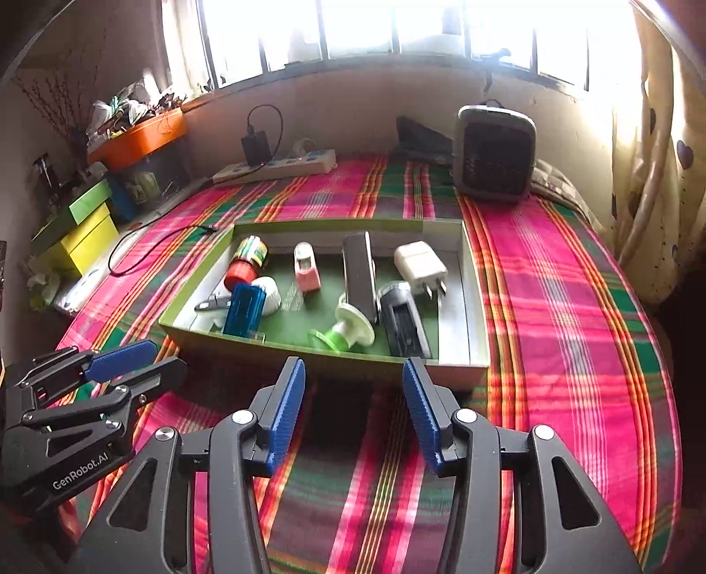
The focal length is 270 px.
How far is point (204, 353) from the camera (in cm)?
19.1
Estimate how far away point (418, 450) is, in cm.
13.7
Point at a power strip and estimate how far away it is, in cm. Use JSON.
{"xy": [317, 162], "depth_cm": 43.7}
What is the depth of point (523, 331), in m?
0.182
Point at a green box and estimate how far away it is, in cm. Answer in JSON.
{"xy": [454, 319], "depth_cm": 19.8}
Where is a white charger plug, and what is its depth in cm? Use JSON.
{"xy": [418, 264], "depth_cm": 21.5}
